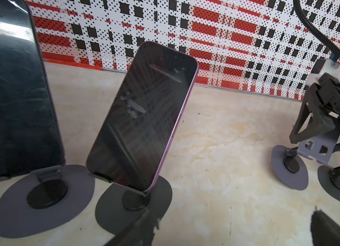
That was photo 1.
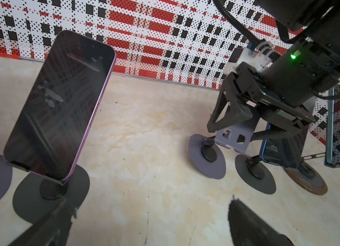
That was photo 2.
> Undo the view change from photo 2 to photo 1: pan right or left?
right
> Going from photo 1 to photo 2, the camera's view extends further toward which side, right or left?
right
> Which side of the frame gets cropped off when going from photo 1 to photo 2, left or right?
left
